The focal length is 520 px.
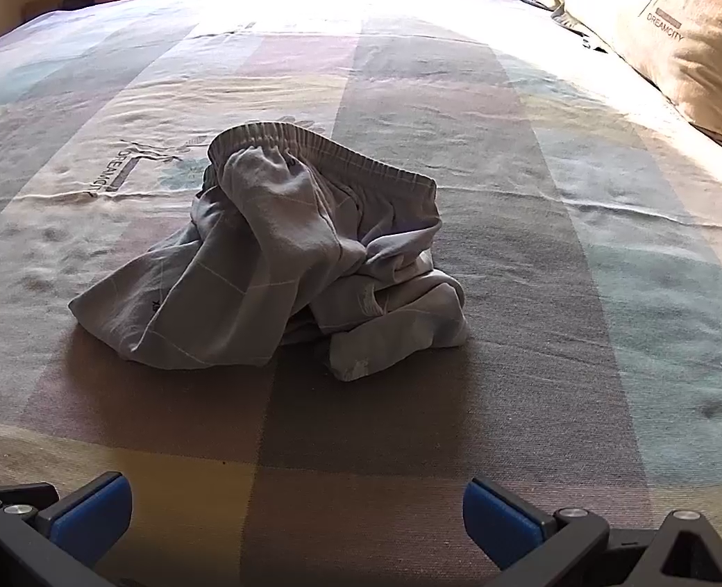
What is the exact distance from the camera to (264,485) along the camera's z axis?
27.2 centimetres

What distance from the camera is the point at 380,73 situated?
72.5cm

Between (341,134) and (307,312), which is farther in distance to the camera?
(341,134)

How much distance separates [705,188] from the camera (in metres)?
0.555

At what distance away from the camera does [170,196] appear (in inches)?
19.01

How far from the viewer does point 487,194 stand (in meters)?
0.486

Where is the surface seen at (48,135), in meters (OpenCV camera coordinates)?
(-0.425, -0.237, 0.606)

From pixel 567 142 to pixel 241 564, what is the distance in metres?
0.581

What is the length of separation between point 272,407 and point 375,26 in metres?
0.891

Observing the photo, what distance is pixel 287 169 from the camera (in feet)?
0.999

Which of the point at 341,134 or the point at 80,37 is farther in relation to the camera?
the point at 80,37

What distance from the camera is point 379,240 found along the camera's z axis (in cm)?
31.6

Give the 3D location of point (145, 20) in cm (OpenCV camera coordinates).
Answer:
(-52.1, -72.2, 111.3)

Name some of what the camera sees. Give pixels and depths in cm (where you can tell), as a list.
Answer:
- bed [665, 313]: 38.1 cm
- cream pillow [684, 14]

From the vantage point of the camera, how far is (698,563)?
6.7 centimetres

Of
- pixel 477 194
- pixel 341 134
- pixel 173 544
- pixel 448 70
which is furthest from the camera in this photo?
pixel 448 70

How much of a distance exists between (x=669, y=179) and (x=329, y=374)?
1.681 ft

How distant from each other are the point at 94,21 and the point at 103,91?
78.2 cm
